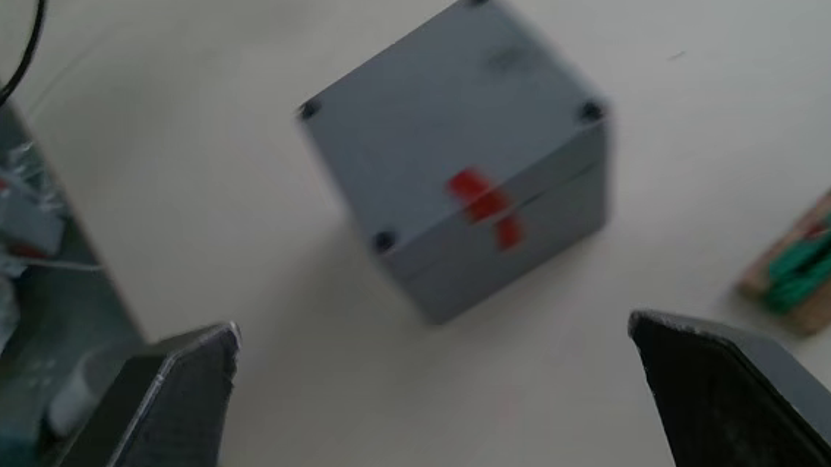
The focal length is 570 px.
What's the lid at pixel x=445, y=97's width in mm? 74
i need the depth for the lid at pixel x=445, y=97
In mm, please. 172
